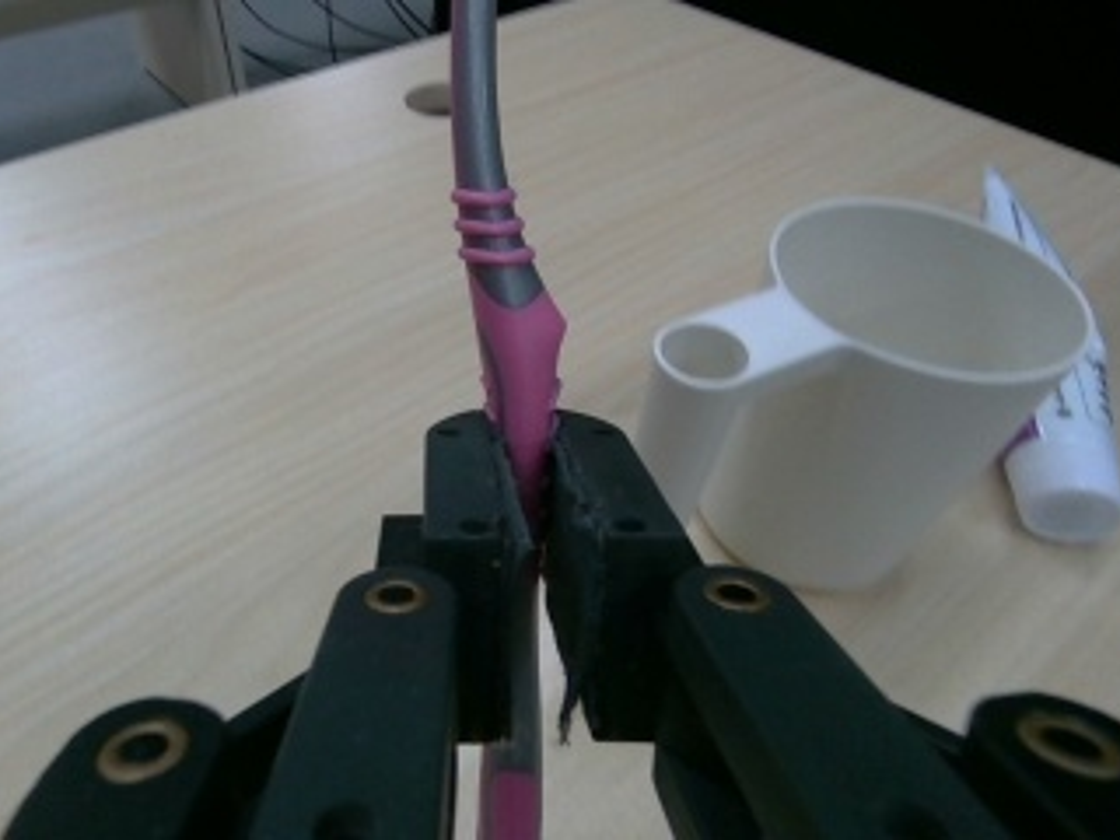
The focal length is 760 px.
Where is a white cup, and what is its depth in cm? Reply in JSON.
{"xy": [848, 390], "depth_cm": 17.8}
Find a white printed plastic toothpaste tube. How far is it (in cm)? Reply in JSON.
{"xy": [1062, 474], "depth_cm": 23.9}
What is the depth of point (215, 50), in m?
1.63
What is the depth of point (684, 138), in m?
0.45
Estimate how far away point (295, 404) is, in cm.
29.4
